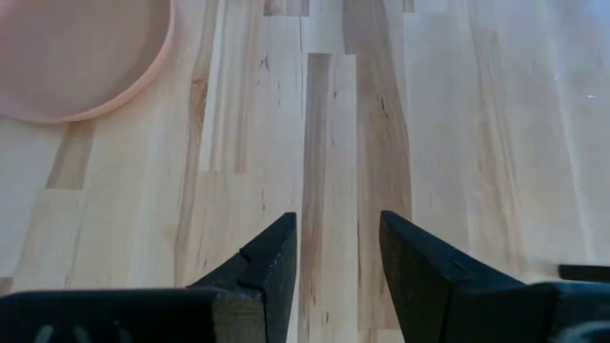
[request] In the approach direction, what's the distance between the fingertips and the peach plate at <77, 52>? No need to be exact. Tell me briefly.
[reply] Looks like 21 cm.
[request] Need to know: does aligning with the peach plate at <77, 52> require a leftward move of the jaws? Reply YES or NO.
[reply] YES
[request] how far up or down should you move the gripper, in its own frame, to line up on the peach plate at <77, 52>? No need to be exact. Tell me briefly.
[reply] It's 6 cm up.
